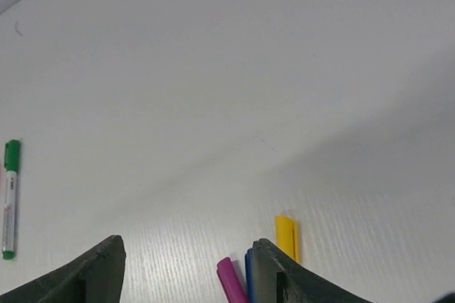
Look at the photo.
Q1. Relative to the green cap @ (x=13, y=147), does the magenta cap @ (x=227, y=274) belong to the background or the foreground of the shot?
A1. The foreground

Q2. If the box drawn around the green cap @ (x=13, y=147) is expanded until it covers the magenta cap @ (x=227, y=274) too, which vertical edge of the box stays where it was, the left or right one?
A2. Left

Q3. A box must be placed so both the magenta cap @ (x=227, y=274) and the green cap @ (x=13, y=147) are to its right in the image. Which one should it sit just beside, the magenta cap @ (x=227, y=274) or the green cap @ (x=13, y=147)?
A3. The green cap

